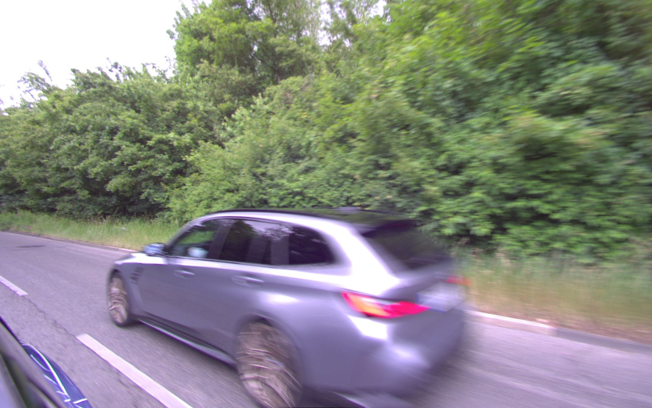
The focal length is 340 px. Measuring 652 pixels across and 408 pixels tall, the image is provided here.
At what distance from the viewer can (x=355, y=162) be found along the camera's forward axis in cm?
820

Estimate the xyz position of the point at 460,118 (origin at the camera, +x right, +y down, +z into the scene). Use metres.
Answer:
(2.66, -1.55, 6.45)

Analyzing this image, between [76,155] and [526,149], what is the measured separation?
18019mm

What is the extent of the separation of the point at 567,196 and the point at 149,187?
14.1 metres

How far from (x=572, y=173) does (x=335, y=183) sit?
4.29 metres

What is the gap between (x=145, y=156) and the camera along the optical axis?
13587mm

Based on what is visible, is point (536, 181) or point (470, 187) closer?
point (536, 181)

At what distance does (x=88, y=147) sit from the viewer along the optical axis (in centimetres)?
1621

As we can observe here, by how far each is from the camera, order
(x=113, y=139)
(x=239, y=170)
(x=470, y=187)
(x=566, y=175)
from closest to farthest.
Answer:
(x=566, y=175) → (x=470, y=187) → (x=239, y=170) → (x=113, y=139)

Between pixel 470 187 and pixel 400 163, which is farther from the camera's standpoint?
pixel 400 163

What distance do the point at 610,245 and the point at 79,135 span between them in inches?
817

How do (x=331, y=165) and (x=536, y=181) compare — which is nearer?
(x=536, y=181)

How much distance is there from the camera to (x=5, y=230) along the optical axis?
19.2 meters

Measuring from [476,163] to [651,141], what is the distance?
2.08m

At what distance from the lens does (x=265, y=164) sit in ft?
30.1

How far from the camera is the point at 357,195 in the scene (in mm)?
7266

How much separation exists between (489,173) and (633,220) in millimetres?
1789

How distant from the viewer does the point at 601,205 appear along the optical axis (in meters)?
4.38

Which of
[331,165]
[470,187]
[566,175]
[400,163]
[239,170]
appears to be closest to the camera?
[566,175]

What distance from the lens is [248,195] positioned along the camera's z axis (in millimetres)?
9079

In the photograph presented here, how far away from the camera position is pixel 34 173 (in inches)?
758

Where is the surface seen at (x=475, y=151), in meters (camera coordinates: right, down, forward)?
(2.63, -0.84, 5.75)

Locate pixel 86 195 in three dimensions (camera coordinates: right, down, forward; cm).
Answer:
(-1150, -35, 1661)
